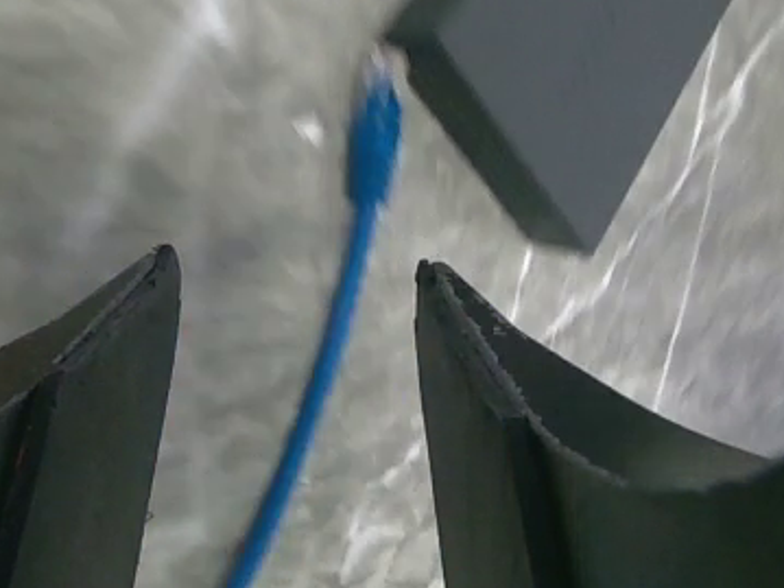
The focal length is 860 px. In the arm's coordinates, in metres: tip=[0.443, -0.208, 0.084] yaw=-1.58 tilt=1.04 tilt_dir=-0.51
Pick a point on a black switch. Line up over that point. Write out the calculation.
Black switch: at (557, 27)
Going straight down, the gripper lands at: (123, 240)
Gap right in the image ~ 0.124 m
Gap up in the image ~ 0.060 m
Image right, in the arm's axes = (cos(yaw), sin(yaw)) = (cos(-1.58), sin(-1.58)) = (-0.009, -1.000)
Image up, in the arm's axes = (-sin(yaw), cos(yaw)) = (1.000, -0.009)
Move = gap right * image right + gap up * image up = 0.124 * (-0.009, -1.000) + 0.060 * (1.000, -0.009) = (0.059, -0.125) m
Target = tip + move = (0.443, -0.208) + (0.059, -0.125) = (0.502, -0.333) m
Distance to move = sqrt(0.059**2 + (-0.125)**2) = 0.138 m
Lined up already (within 0.02 m)? 0.138 >= 0.02, so no
